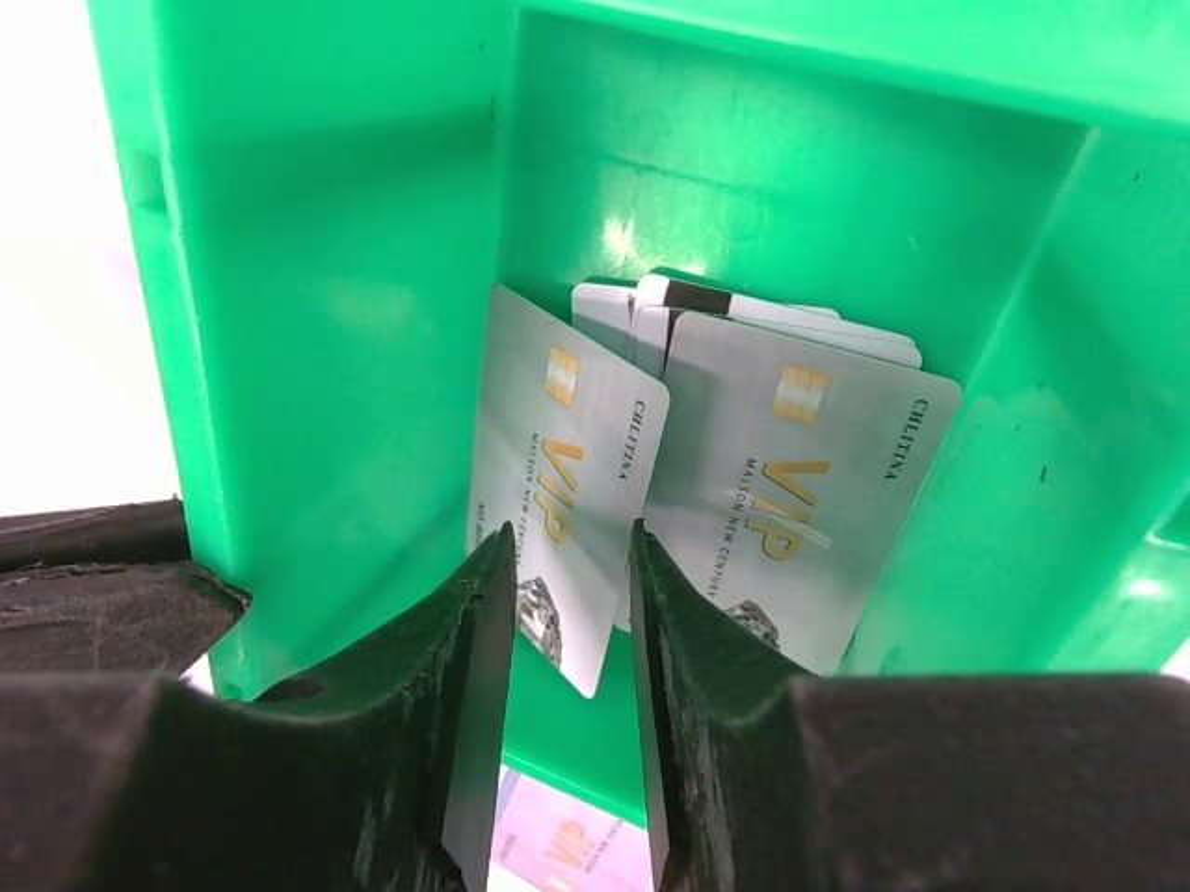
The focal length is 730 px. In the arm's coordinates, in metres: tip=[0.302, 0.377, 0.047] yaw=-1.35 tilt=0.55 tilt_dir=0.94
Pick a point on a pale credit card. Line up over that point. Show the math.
Pale credit card: pixel (571, 419)
Spot straight below the gripper: (582, 530)
Error right in the image ≈ -0.004 m
Error up in the image ≈ 0.023 m
Image right, in the arm's axes = (cos(yaw), sin(yaw)) = (cos(-1.35), sin(-1.35)) = (0.219, -0.976)
Image up, in the arm's axes = (-sin(yaw), cos(yaw)) = (0.976, 0.219)
Move = error right · image right + error up · image up = -0.004 · (0.219, -0.976) + 0.023 · (0.976, 0.219) = (0.022, 0.009) m
Goal = tip + move = (0.302, 0.377) + (0.022, 0.009) = (0.324, 0.386) m
Distance to move = √(0.022² + 0.009²) = 0.024 m
Lined up before moving (within 0.02 m)? 0.024 ≥ 0.02, so no
